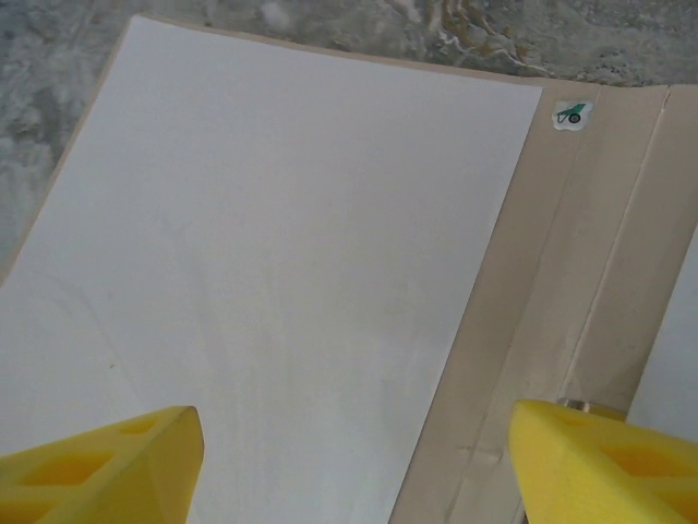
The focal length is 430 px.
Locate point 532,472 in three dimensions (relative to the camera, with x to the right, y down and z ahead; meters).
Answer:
(0.036, 0.041, 0.083)

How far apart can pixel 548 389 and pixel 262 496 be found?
5.33 inches

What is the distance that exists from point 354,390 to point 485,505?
64 millimetres

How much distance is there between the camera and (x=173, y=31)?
0.312m

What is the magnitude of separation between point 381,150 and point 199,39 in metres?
0.184

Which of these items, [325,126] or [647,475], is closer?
[647,475]

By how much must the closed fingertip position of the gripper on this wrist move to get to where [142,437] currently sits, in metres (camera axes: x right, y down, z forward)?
(-0.038, -0.004, -0.018)

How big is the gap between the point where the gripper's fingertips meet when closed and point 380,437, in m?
0.084

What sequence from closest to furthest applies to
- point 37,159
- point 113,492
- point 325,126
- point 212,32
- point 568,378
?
1. point 113,492
2. point 568,378
3. point 325,126
4. point 212,32
5. point 37,159

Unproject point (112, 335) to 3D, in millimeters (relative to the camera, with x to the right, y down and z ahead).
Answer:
(-157, 48, 280)

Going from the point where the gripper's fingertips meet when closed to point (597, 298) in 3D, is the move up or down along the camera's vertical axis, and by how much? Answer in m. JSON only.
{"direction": "up", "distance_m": 0.024}

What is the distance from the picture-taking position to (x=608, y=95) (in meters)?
0.149

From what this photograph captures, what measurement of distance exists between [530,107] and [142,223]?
9.66 inches

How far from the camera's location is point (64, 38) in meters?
0.416

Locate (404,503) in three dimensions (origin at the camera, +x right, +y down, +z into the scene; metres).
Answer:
(0.020, 0.091, 0.160)

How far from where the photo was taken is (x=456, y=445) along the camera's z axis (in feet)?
0.504

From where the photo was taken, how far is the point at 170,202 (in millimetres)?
273

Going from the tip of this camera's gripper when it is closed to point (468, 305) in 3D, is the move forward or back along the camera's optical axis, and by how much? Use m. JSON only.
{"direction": "forward", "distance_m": 0.068}

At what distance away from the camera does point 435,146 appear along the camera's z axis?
181 millimetres

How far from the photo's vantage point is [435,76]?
0.187 metres

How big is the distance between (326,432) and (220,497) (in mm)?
72

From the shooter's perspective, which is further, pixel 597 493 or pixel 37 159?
pixel 37 159

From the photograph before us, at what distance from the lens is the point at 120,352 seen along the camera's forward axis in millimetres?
272

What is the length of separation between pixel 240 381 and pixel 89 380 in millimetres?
141

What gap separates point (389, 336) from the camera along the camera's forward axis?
17.6cm

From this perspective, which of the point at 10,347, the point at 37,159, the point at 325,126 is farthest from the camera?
the point at 37,159

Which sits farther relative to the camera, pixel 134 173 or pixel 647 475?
pixel 134 173
